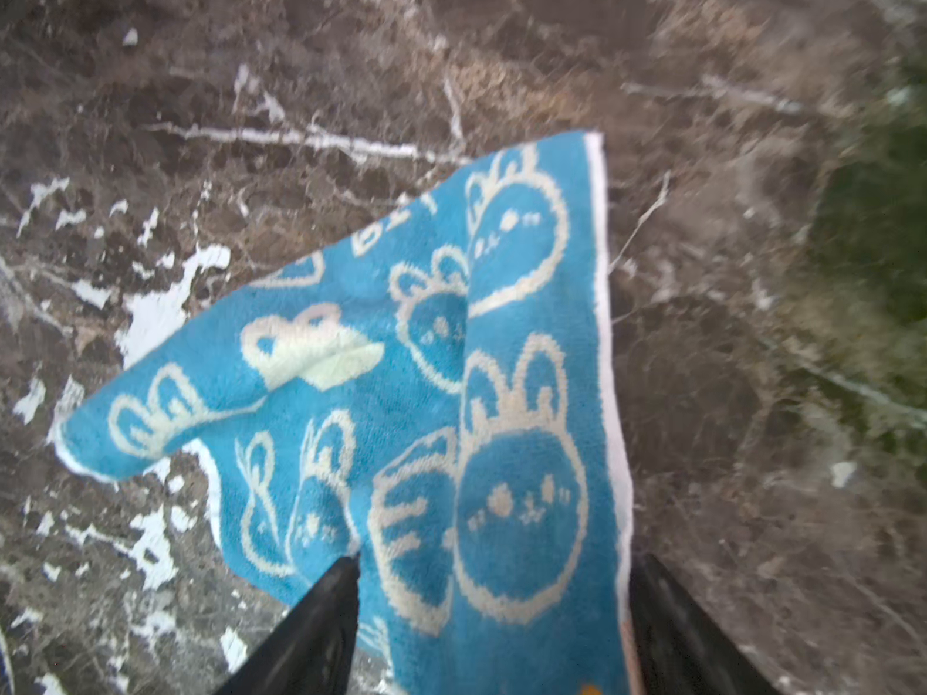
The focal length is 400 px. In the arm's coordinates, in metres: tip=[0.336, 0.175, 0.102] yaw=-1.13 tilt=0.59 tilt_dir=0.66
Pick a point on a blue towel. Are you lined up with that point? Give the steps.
Blue towel: pixel (391, 389)
Where the gripper would land: (517, 489)
Error right in the image ≈ -0.047 m
Error up in the image ≈ 0.043 m
Image right, in the arm's axes = (cos(yaw), sin(yaw)) = (cos(-1.13), sin(-1.13)) = (0.427, -0.904)
Image up, in the arm's axes = (-sin(yaw), cos(yaw)) = (0.904, 0.427)
Move = error right × image right + error up × image up = -0.047 × (0.427, -0.904) + 0.043 × (0.904, 0.427) = (0.019, 0.061) m
New position = tip + move = (0.336, 0.175) + (0.019, 0.061) = (0.355, 0.236) m
Distance to move = √(0.019² + 0.061²) = 0.064 m
Lined up (within 0.02 m)? 0.064 ≥ 0.02, so no
